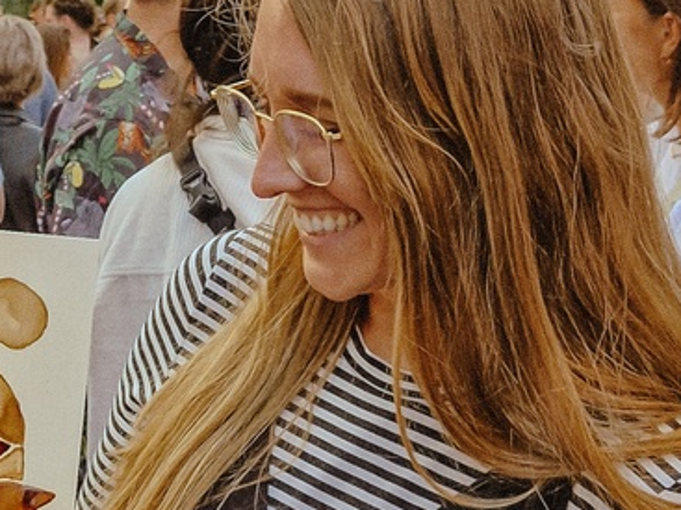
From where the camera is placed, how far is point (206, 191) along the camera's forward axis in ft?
8.55

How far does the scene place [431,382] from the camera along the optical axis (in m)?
1.35

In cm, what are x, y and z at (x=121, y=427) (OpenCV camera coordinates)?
(-24, 19, 162)

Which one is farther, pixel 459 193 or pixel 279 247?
pixel 279 247

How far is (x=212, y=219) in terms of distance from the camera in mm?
2622

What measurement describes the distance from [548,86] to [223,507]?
49 cm

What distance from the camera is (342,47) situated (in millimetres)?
1296

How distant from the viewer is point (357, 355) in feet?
4.81

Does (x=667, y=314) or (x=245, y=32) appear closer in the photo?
(x=667, y=314)

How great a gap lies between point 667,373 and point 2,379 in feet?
1.98

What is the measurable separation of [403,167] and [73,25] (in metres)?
8.67

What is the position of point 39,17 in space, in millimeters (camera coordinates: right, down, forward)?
(-2081, -1646, 10361)

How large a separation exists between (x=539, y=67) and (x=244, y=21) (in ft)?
1.35

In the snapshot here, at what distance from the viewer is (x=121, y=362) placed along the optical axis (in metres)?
2.83

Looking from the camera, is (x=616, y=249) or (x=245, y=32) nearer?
(x=616, y=249)

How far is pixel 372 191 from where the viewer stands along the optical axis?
1.31 meters

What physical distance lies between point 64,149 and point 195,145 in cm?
105

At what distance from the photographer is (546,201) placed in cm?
136

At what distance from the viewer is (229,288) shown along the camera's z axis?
5.37 ft

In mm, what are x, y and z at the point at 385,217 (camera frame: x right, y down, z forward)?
(38, -32, 1331)

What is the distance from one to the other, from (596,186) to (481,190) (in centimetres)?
11
